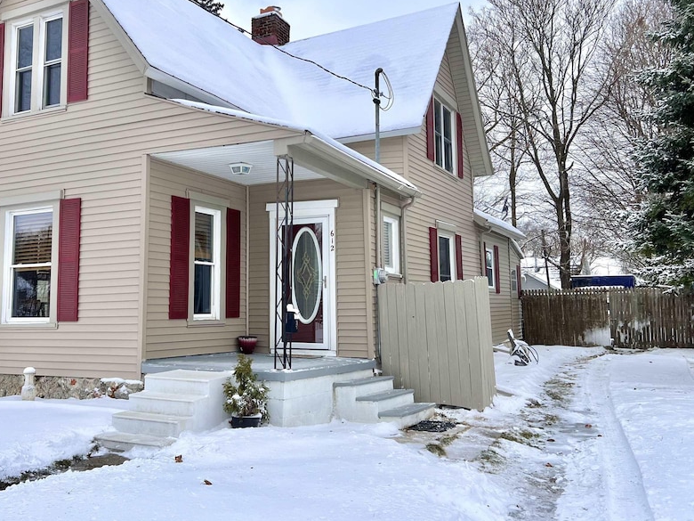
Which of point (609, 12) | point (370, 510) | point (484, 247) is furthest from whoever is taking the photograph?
point (609, 12)

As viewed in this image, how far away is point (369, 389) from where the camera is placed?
8.20 m

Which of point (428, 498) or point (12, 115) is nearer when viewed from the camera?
point (428, 498)

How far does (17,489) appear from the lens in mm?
4231

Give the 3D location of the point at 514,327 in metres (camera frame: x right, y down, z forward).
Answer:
(5.15, 2.05, 19.73)

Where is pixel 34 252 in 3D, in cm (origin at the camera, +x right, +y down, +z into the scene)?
(-472, -12, 914)

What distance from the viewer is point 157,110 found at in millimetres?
8220

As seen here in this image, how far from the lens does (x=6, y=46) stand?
9586 millimetres

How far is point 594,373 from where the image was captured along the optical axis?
13.2 meters

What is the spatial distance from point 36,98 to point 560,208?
2071 cm

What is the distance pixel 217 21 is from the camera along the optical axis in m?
12.9

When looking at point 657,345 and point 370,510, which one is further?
point 657,345

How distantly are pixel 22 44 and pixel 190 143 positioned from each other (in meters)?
4.09

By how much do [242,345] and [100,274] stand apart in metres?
2.38

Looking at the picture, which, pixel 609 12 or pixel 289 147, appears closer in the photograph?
pixel 289 147

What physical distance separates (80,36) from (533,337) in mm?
16258

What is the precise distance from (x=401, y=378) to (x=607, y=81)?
18807 millimetres

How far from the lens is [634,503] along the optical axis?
5.07 m

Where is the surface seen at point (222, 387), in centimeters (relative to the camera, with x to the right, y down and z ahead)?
(-137, 139, 683)

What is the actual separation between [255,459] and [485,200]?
26048 millimetres

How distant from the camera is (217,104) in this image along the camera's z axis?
8.94 metres

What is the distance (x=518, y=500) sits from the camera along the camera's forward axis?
17.1 feet

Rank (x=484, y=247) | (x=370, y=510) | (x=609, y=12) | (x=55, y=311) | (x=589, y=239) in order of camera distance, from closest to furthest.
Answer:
1. (x=370, y=510)
2. (x=55, y=311)
3. (x=484, y=247)
4. (x=609, y=12)
5. (x=589, y=239)
